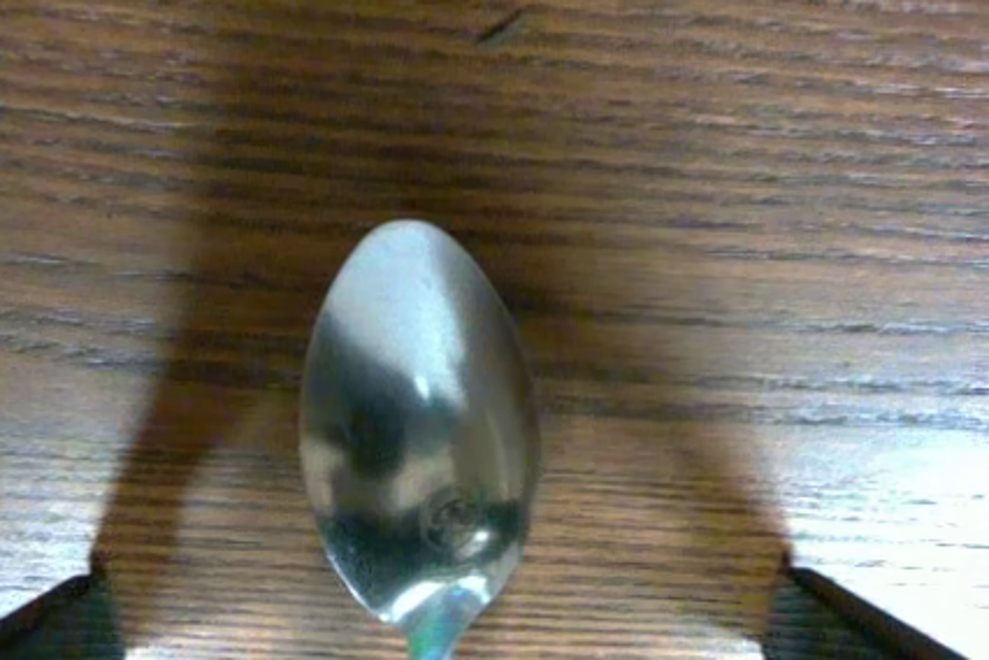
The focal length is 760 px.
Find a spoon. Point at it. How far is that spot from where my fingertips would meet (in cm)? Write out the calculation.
Where the fingertips would meet: pixel (441, 612), depth ≈ 9.5 cm
Spoon: pixel (416, 461), depth ≈ 7.7 cm
Ahead = object depth − fingertip depth = 7.7 − 9.5 = -1.8 cm
Right of the fingertips ≈ -0.2 cm
Down from the fingertips ≈ -2.2 cm
Total distance = √(ahead² + right² + down²) = √((-1.8)² + (-0.2)² + (-2.2)²) = 2.8 cm
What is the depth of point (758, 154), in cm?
7.9
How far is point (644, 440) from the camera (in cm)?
8.9
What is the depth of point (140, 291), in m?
0.084
